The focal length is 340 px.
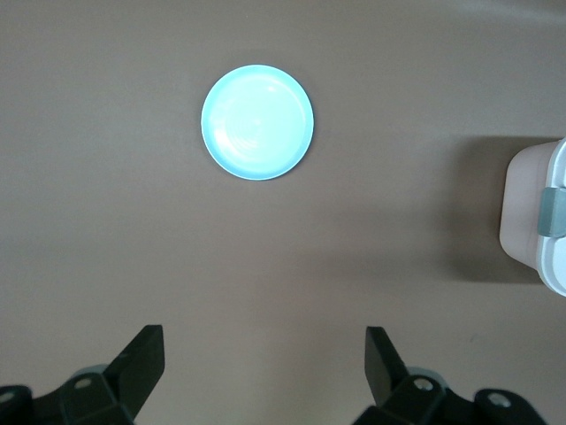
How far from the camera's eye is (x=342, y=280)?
616mm

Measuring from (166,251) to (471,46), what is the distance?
624 millimetres

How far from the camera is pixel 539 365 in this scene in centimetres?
63.6

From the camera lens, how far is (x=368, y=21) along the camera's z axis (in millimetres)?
556

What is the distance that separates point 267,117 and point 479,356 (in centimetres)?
58.3

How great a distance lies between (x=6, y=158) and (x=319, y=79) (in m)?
0.56

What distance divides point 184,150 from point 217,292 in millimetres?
257

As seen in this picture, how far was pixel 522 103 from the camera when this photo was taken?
0.57 meters

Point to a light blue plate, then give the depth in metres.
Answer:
[257, 121], 0.571 metres

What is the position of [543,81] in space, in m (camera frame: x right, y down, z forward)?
(0.429, -0.225, 0.567)

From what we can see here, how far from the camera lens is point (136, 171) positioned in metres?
0.59

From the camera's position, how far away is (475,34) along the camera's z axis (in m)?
0.56

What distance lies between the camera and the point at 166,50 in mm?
564

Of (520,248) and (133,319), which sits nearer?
(520,248)

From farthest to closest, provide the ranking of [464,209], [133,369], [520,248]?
[464,209] > [520,248] > [133,369]

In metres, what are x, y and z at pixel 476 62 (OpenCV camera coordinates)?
(0.316, -0.255, 0.564)

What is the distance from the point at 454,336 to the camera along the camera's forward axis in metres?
0.63

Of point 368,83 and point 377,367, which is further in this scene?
point 368,83
